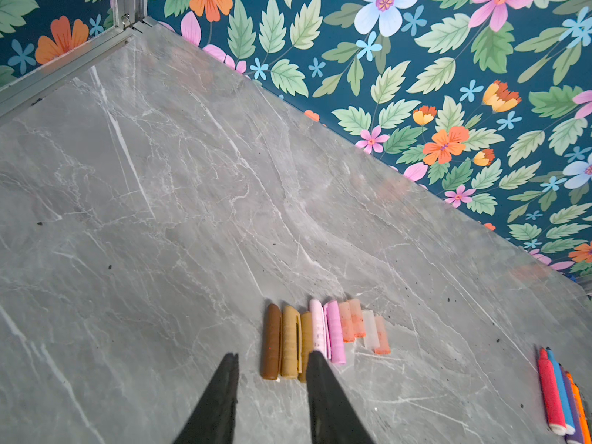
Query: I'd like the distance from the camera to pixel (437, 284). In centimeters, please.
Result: I'd estimate 40.0 cm.
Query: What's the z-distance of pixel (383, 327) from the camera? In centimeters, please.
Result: Estimated at 28.4 cm.
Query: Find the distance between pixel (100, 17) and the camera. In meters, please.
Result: Roughly 0.361 m.
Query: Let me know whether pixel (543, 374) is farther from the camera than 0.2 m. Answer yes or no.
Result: Yes
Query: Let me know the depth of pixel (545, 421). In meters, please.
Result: Its depth is about 0.364 m.
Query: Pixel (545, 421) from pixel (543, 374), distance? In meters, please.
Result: 0.068 m or so.
